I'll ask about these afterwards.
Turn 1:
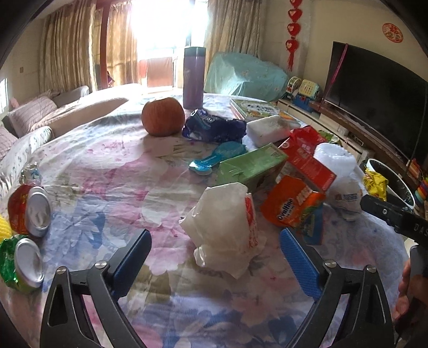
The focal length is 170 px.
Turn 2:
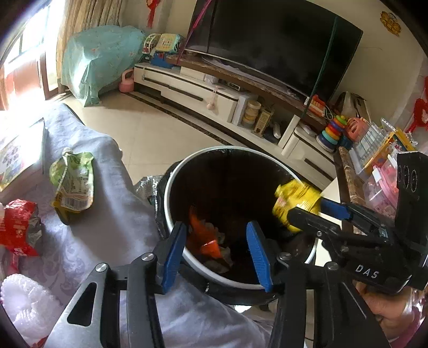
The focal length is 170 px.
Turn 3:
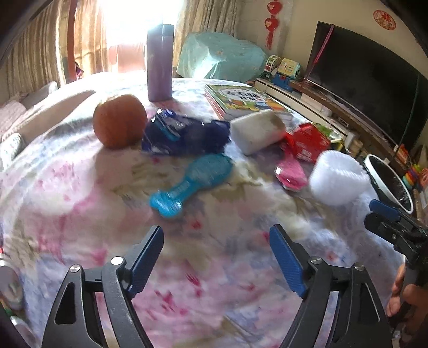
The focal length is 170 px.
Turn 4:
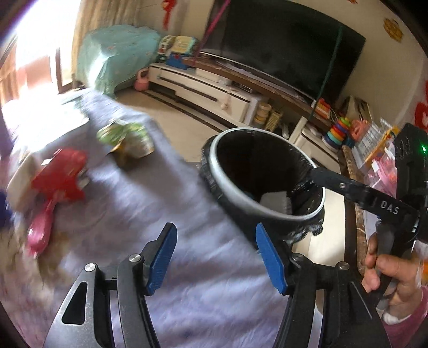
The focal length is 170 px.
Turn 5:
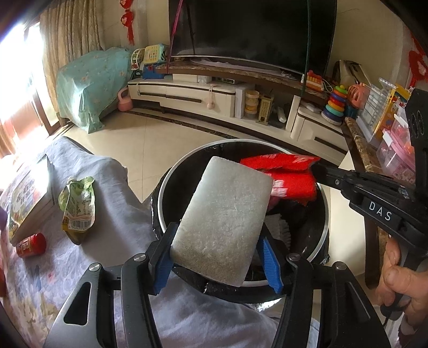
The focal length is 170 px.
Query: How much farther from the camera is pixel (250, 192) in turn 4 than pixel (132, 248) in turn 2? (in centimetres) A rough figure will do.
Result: 17
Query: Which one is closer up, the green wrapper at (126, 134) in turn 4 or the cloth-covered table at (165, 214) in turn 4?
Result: cloth-covered table
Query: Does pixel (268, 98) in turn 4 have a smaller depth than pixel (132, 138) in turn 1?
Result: No
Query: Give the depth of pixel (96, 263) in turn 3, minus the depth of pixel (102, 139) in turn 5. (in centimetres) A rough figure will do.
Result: -100
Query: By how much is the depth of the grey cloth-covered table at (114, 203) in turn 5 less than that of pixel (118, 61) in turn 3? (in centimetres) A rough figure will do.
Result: 193
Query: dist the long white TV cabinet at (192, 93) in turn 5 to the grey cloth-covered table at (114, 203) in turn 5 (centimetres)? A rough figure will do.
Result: 100
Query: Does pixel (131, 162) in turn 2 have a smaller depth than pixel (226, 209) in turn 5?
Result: No
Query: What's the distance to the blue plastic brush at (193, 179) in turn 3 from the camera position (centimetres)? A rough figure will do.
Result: 18
